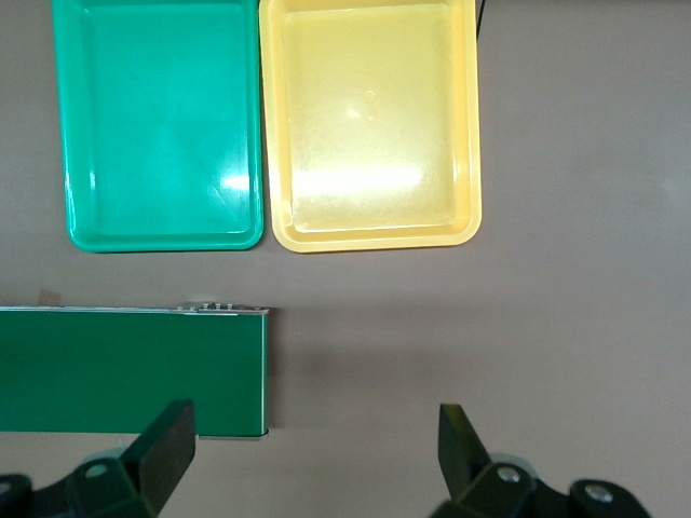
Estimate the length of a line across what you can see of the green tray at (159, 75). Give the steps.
Actual span: about 24.9 cm
Edges: (61, 127), (259, 121)
Span in pixels = sqrt((259 - 61)^2 + (127 - 121)^2) = 198 px
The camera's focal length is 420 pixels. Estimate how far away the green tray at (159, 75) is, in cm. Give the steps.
Depth = focal length * actual span / span in pixels = 420 * 24.9 / 198 = 52.8 cm
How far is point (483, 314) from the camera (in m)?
0.560
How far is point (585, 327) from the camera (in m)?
0.562
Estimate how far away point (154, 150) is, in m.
0.548
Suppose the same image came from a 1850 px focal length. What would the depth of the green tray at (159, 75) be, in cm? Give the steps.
Depth = focal length * actual span / span in pixels = 1850 * 24.9 / 198 = 232.7 cm
